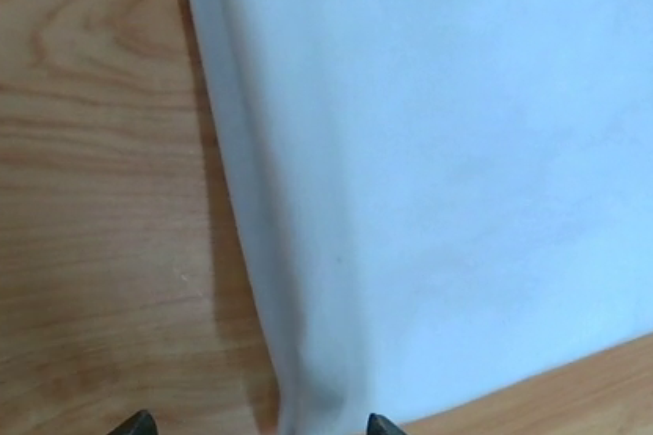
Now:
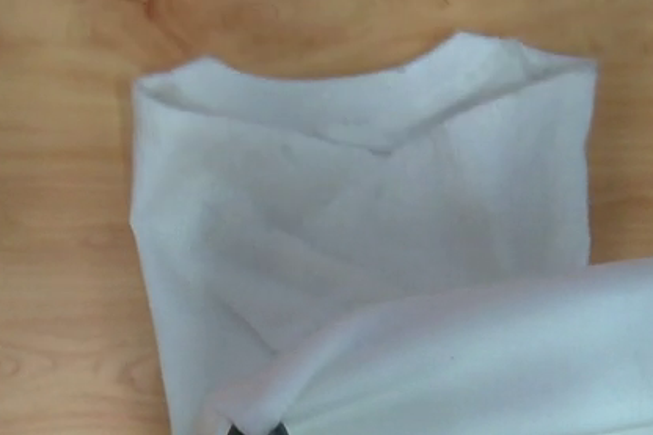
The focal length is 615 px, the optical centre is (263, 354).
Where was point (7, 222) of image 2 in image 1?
out of view
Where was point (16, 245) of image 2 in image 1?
out of view
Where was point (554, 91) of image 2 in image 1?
out of view
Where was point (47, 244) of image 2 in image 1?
out of view
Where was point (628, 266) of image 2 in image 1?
out of view
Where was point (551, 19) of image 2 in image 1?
out of view
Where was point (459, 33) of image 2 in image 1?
out of view
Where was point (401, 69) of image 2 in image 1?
out of view
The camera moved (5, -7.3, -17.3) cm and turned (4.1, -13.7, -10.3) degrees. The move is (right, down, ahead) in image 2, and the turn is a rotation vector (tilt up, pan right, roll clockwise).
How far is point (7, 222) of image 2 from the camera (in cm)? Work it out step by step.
Same point in image 1: out of view, so can't triangulate
Depth by eye: about 29.2 cm
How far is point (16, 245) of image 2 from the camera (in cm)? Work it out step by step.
Same point in image 1: out of view, so can't triangulate
Depth by eye: about 29.5 cm
